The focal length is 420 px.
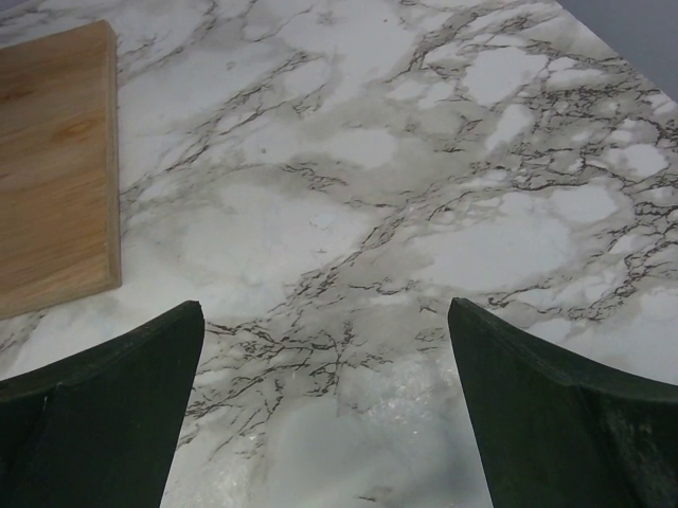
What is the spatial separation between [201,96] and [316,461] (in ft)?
0.788

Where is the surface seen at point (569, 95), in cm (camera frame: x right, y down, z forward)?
(13.9, -9.8, 25.0)

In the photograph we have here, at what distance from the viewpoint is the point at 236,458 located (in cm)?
18.4

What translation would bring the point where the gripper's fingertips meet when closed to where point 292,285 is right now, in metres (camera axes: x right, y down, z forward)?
(-0.019, -0.005, 0.068)

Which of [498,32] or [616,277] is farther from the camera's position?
[498,32]

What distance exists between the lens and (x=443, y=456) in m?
0.175

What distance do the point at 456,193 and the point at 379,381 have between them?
110 millimetres

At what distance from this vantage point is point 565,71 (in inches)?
10.21

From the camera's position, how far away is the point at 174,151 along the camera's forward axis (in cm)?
26.6

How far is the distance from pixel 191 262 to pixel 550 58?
25.6 cm

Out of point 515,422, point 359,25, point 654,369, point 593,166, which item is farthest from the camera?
point 359,25

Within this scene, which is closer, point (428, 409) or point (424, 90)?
point (428, 409)

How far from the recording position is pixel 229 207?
242 mm

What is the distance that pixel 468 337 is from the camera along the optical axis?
0.130 meters

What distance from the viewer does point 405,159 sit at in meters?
0.243

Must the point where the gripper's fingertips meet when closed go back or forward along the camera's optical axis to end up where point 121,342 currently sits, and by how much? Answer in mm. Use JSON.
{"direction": "back", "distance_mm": 44}

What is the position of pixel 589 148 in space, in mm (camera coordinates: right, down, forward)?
(140, -61, 233)

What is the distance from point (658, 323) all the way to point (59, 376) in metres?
0.228

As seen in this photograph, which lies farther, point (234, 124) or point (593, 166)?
point (234, 124)

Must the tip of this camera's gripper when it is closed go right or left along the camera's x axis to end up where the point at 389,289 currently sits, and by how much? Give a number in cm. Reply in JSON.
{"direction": "right", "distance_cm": 3.0}

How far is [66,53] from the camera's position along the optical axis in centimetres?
30.1

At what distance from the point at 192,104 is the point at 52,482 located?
25.9 centimetres

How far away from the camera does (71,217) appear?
23.6 centimetres

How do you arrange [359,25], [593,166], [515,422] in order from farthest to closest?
1. [359,25]
2. [593,166]
3. [515,422]

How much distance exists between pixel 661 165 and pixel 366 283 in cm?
17.3

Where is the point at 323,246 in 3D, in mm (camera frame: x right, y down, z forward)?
(-10, -5, 224)

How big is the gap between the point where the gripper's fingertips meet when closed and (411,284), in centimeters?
7.3
